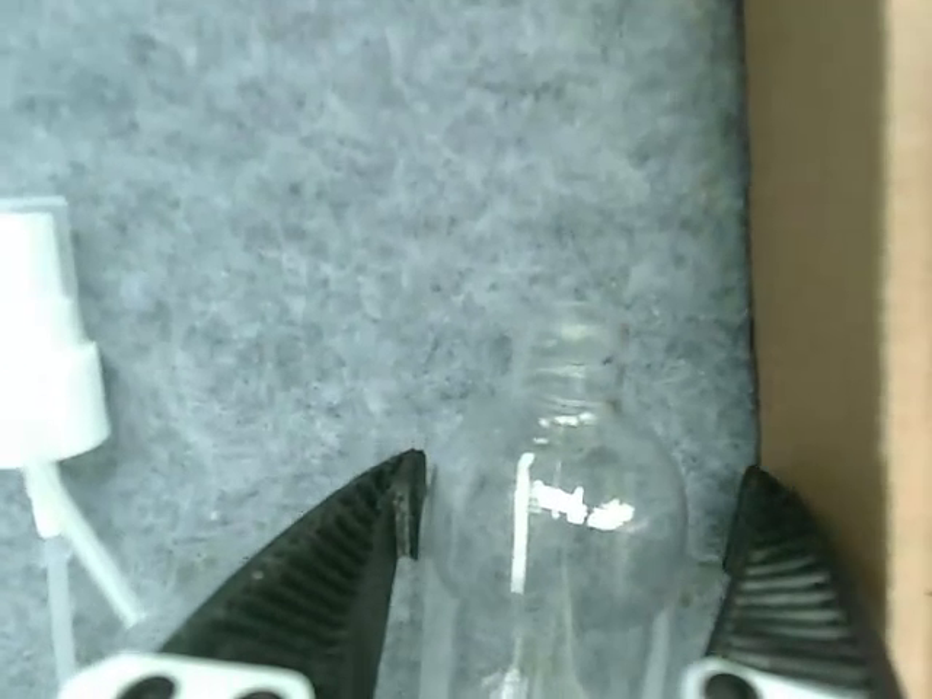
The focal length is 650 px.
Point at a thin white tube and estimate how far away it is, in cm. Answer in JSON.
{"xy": [60, 517], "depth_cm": 12.7}
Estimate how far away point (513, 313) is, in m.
0.12
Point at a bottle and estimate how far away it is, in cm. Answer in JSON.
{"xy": [555, 535], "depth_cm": 11.8}
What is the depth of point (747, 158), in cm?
11.4
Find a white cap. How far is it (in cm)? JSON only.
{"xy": [53, 408], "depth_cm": 10.4}
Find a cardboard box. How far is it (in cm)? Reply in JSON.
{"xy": [839, 69], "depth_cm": 8.2}
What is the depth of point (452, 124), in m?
0.11
